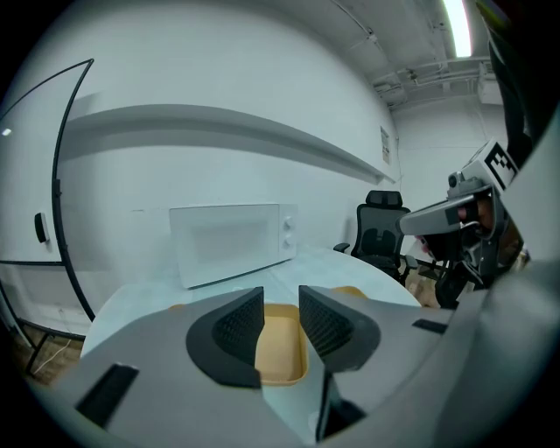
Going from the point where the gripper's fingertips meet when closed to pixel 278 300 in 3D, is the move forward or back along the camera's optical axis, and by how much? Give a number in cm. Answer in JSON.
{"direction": "forward", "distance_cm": 22.8}

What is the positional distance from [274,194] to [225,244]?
58.5cm

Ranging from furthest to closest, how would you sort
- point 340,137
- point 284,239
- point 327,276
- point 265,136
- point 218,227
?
point 340,137, point 265,136, point 284,239, point 327,276, point 218,227

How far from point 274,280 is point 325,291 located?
377 mm

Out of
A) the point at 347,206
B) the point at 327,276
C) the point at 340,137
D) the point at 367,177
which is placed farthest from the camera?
the point at 367,177

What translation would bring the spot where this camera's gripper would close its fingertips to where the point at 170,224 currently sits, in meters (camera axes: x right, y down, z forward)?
(-0.295, -0.049, 0.172)

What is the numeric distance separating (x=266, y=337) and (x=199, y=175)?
2.514 ft

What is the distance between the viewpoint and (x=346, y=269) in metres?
0.491

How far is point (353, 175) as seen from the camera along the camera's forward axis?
1.393m

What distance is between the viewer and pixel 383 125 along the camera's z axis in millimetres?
1570

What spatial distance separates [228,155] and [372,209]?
4.358 feet

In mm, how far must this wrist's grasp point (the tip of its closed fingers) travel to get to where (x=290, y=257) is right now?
468

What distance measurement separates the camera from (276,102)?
2.086 feet

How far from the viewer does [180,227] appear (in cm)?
30.1

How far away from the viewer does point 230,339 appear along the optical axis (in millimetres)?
61

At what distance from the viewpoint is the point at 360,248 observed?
1.194 m

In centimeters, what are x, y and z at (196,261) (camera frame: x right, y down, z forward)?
(-24.8, 11.2, 33.9)

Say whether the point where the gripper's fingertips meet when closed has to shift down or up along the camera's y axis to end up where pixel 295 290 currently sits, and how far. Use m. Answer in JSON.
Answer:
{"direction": "down", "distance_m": 0.157}

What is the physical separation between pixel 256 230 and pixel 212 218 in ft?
0.506

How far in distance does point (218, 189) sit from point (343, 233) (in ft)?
4.331

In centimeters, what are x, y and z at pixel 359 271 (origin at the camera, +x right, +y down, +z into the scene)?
(31.4, 19.8, 47.1)

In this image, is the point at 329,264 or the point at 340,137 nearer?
the point at 329,264

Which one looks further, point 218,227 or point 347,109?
point 347,109

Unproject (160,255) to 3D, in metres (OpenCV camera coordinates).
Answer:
(-0.661, 0.182, 0.562)

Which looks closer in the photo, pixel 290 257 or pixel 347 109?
pixel 290 257

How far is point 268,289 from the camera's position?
387 mm

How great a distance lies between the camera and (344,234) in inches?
56.37
